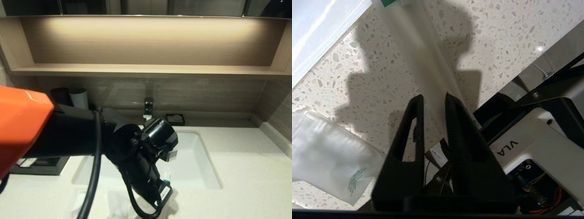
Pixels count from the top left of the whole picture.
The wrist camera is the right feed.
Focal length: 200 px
How far is the long white stick pack at (x=418, y=45) from where the picture was taken? 0.150 m.
i need the depth for point (x=363, y=88) 0.159 m.
Is it point (x=337, y=194) or point (x=570, y=198) that's closer to the camera? Point (x=337, y=194).
What's the camera depth reading for point (x=359, y=160)? 0.171 m.
